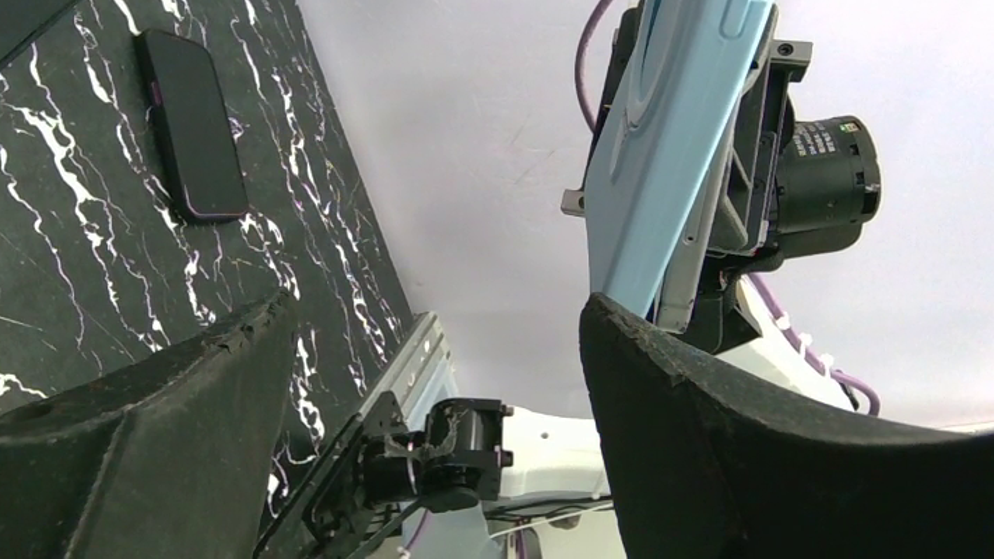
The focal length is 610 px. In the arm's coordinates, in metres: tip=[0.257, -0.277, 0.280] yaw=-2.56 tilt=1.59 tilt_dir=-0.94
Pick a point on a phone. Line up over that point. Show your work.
Phone: pixel (192, 125)
Going straight down, the gripper lands at: (436, 301)
Offset right in the image ≈ 0.077 m (measured in the arm's xy plane; from this camera angle, the point appears left of the landing spot)
Offset up in the image ≈ 0.289 m
Image right, in the arm's axes = (cos(yaw), sin(yaw)) = (cos(-2.56), sin(-2.56)) = (-0.836, -0.549)
Image up, in the arm's axes = (-sin(yaw), cos(yaw)) = (0.549, -0.836)
Move = offset right * image right + offset up * image up = 0.077 * (-0.836, -0.549) + 0.289 * (0.549, -0.836) = (0.094, -0.284) m
Goal = tip + move = (0.257, -0.277) + (0.094, -0.284) = (0.351, -0.561) m
Length of the move = sqrt(0.094^2 + (-0.284)^2) = 0.299 m
Lined up before moving (within 0.02 m)? 0.299 >= 0.02, so no
